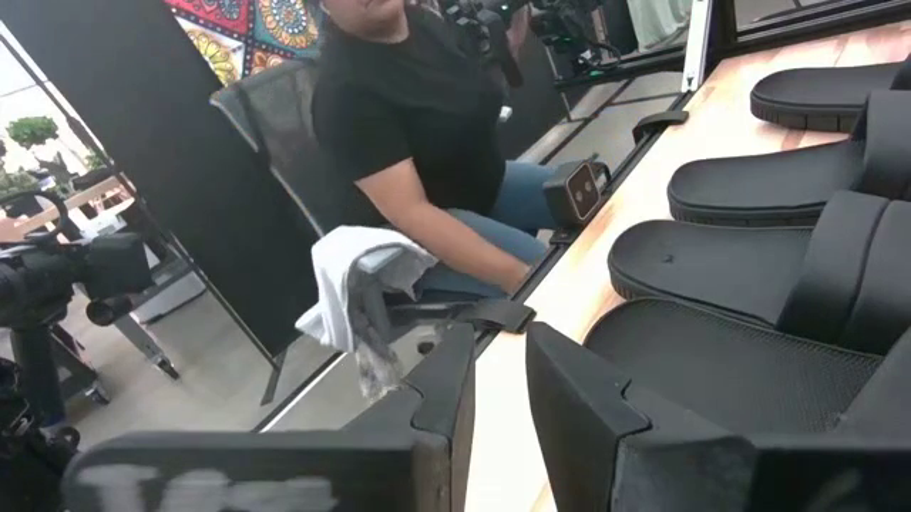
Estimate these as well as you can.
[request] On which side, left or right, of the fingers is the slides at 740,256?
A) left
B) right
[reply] B)
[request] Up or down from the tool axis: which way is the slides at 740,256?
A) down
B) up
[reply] A)
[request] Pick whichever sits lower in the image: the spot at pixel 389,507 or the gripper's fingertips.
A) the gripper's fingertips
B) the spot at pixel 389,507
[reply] B)
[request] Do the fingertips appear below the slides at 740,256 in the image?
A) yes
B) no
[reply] A)
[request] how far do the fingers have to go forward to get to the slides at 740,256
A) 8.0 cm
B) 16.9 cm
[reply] B)
